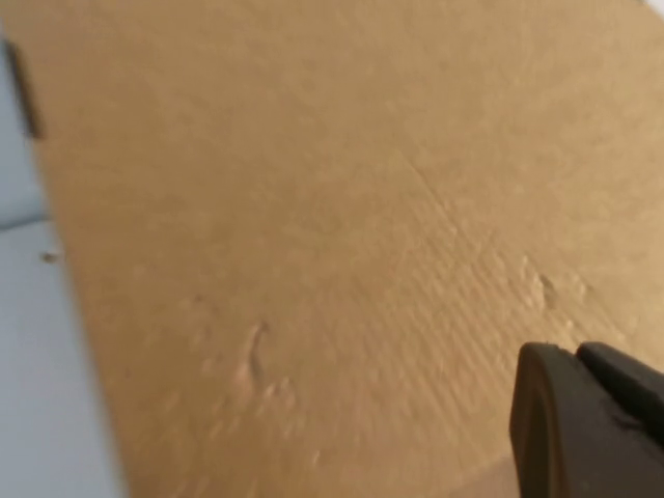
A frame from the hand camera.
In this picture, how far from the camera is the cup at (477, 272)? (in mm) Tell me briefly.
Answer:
No cup in view, so I can't say.
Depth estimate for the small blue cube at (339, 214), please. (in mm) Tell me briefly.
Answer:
No small blue cube in view, so I can't say.
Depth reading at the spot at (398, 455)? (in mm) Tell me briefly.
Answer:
Relative to the camera, the spot at (398, 455) sits at a depth of 158 millimetres.
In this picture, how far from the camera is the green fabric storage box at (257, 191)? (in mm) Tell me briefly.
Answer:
I can't find the green fabric storage box in this picture.
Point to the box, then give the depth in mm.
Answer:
(310, 228), 194 millimetres
